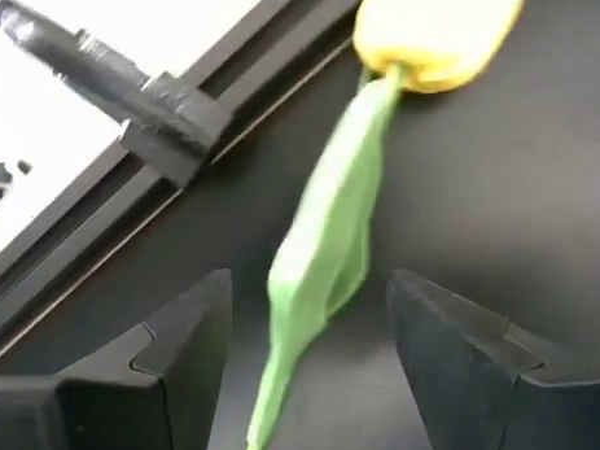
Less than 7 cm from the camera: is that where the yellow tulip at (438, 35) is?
Nope.

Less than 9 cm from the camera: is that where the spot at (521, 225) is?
Nope.

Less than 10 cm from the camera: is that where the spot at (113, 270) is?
Nope.

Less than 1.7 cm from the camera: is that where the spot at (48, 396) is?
Nope.

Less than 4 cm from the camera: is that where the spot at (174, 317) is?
Nope.

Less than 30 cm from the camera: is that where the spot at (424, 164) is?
Yep.

